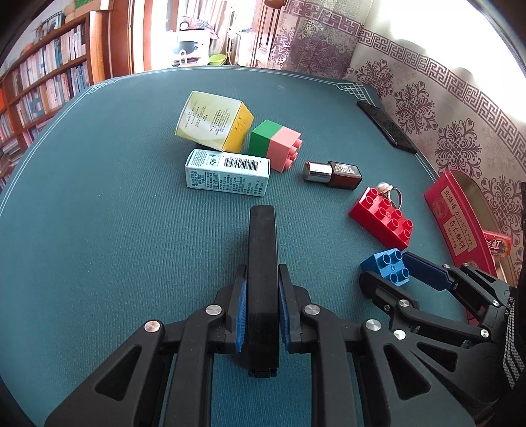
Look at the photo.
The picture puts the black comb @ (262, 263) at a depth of 11 centimetres.
